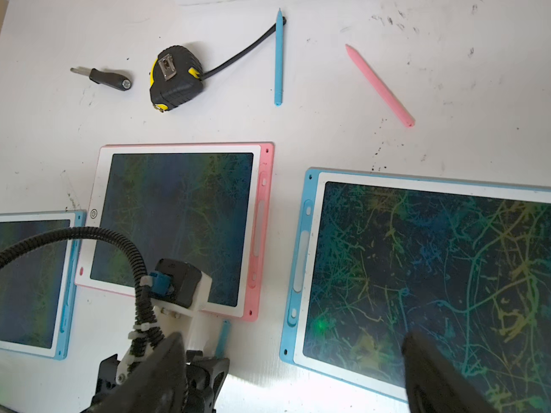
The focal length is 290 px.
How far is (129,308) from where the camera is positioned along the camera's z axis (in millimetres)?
377

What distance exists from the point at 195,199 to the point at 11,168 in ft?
1.302

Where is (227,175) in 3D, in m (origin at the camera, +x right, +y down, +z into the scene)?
(-0.056, -0.036, 0.347)

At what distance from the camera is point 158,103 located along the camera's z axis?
375mm

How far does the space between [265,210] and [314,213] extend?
58 mm

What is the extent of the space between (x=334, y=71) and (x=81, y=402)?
0.495 m

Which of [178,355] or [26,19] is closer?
[178,355]

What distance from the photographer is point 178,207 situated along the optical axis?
0.368 metres

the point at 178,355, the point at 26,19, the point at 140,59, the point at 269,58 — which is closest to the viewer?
the point at 178,355

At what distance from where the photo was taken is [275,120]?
336mm

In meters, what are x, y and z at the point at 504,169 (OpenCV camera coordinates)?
(0.206, -0.031, 0.245)

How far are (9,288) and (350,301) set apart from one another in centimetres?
51.9

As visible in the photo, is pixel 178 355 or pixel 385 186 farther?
pixel 385 186

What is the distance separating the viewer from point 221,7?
0.390 meters

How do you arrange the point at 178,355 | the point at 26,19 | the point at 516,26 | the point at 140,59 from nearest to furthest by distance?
the point at 178,355 < the point at 516,26 < the point at 140,59 < the point at 26,19

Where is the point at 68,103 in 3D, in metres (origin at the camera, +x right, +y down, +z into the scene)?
(-0.347, -0.162, 0.486)

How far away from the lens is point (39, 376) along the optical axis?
420 mm

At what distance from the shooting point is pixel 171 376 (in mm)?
99

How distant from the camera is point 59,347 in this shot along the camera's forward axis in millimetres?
409

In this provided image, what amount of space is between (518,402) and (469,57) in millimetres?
284

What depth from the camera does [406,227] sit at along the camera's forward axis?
0.265 metres

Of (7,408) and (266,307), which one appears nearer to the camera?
(266,307)

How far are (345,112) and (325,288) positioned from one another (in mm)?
176
